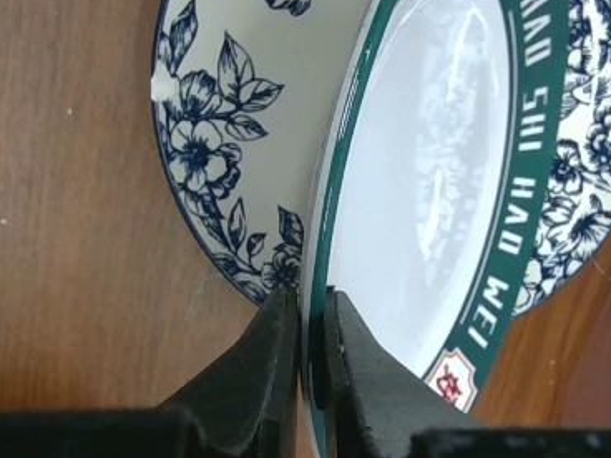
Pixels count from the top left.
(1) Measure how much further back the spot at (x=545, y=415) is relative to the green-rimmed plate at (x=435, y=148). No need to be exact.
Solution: Approximately 13 centimeters.
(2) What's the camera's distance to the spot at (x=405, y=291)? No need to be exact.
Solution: It's 22 centimeters away.
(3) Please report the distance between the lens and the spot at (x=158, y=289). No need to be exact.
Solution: Its depth is about 27 centimeters.
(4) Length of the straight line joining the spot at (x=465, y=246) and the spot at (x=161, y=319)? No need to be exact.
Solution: 13 centimeters or so.
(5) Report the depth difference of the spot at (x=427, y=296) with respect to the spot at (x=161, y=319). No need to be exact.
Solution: Around -4 centimeters, I think.
